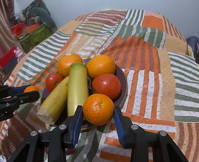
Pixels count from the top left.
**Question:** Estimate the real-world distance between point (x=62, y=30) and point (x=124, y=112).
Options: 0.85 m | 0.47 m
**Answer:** 0.47 m

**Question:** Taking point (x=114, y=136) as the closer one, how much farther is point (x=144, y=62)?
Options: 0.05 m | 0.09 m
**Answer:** 0.09 m

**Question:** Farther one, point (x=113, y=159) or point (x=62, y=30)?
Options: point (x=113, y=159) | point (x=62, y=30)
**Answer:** point (x=62, y=30)

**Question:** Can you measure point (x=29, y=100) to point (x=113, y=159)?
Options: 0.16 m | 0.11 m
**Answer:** 0.16 m

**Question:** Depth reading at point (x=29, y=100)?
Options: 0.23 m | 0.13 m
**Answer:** 0.13 m

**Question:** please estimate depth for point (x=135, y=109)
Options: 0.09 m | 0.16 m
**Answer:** 0.16 m

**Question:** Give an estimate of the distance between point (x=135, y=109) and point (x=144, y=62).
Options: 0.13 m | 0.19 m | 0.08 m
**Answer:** 0.13 m

